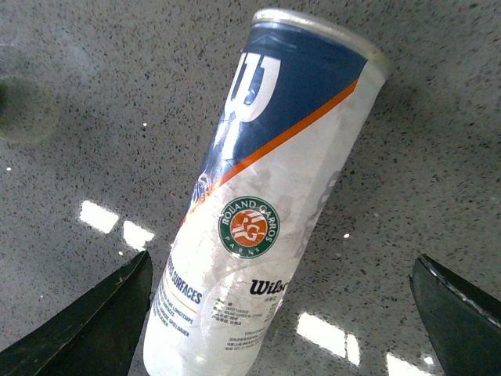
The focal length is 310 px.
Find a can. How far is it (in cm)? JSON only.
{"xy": [308, 80], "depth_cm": 12.8}
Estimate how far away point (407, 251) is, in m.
0.19
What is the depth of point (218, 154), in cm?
14.9
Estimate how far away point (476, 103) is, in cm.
17.3
